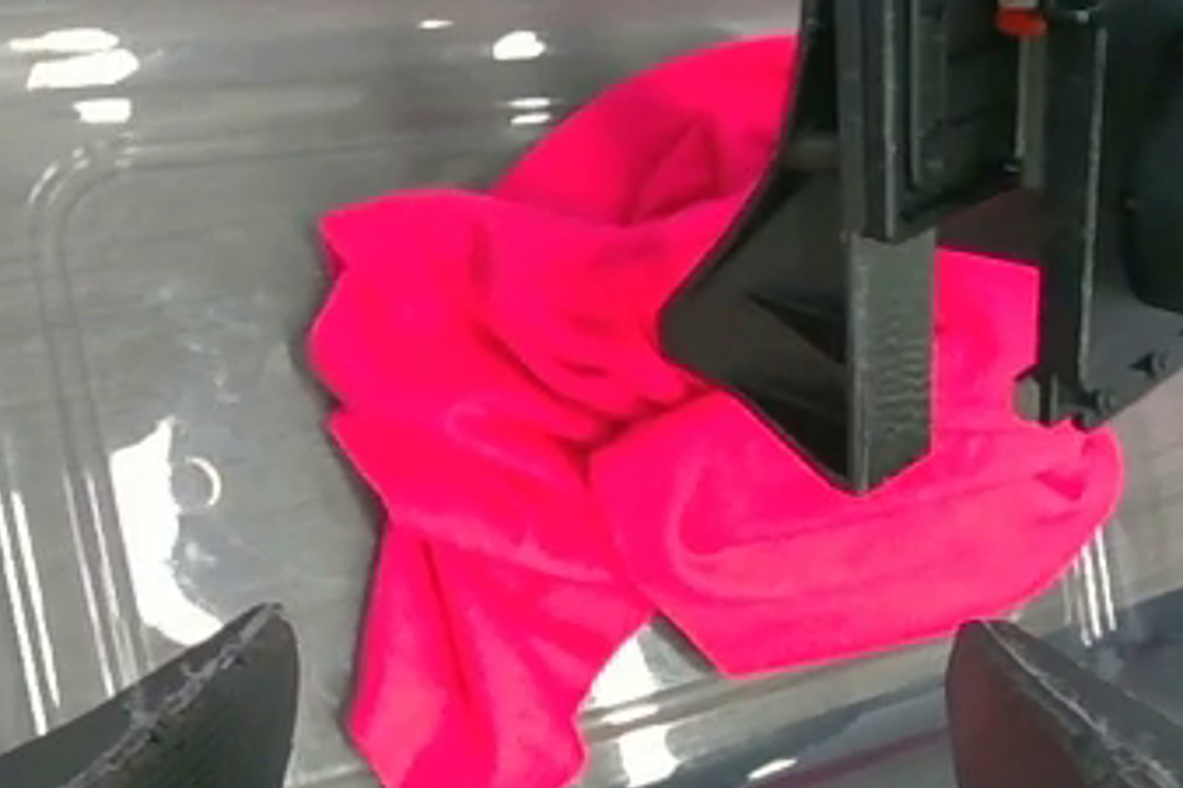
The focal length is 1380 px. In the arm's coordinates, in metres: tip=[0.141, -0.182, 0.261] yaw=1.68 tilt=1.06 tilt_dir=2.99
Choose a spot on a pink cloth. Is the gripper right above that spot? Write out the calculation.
Pink cloth: at (572, 492)
Going straight down, the gripper lands at: (263, 656)
Error right in the image ~ 0.073 m
Error up in the image ~ 0.043 m
Image right, in the arm's axes = (cos(yaw), sin(yaw)) = (cos(1.68), sin(1.68)) = (-0.109, 0.994)
Image up, in the arm's axes = (-sin(yaw), cos(yaw)) = (-0.994, -0.109)
Move = error right * image right + error up * image up = 0.073 * (-0.109, 0.994) + 0.043 * (-0.994, -0.109) = (-0.051, 0.068) m
New position = tip + move = (0.141, -0.182) + (-0.051, 0.068) = (0.090, -0.114) m
Distance to move = sqrt((-0.051)**2 + 0.068**2) = 0.085 m
Lined up (within 0.02 m)? 0.085 >= 0.02, so no
